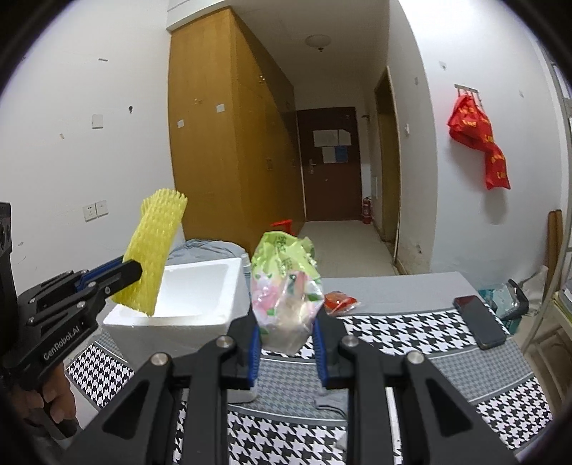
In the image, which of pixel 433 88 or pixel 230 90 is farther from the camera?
pixel 230 90

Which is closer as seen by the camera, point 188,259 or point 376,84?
point 188,259

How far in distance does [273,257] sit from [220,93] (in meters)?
1.587

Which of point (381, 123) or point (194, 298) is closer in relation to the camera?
point (194, 298)

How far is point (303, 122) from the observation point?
341.4 centimetres

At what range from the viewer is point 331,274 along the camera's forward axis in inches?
82.73

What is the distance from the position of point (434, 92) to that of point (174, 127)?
1.825m

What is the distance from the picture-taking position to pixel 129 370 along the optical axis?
0.288 meters

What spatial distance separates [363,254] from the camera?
2.470 meters

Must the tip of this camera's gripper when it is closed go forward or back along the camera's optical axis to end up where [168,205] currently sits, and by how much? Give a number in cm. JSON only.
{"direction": "forward", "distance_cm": 4.2}

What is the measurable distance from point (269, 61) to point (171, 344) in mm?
2852

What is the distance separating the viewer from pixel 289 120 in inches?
113.88

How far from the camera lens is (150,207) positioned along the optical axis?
6.69 inches

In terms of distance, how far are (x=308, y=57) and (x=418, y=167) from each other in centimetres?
217.4

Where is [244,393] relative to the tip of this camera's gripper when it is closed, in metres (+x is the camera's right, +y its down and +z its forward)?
(-0.061, 0.177, 0.126)

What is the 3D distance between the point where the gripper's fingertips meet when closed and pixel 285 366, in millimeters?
252

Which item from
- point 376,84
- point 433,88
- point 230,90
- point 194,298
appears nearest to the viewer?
point 194,298

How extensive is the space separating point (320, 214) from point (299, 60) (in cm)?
264.7

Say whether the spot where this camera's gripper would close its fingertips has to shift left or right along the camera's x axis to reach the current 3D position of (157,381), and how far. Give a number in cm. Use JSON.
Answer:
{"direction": "left", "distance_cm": 4.3}

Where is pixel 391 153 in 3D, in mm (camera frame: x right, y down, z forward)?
(1293, -1111, 2317)

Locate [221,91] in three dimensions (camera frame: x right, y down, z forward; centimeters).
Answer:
(-45.1, -105.5, 121.0)

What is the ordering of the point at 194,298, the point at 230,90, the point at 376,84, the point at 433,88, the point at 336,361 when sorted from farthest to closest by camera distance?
the point at 376,84
the point at 230,90
the point at 433,88
the point at 194,298
the point at 336,361

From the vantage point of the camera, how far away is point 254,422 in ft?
0.726

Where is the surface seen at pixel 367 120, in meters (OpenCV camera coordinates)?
(1.324, -2.025, 3.011)

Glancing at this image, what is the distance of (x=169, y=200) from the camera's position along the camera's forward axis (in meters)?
0.173

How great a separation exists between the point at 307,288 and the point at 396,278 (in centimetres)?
51.2

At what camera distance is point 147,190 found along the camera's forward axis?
125.4 centimetres
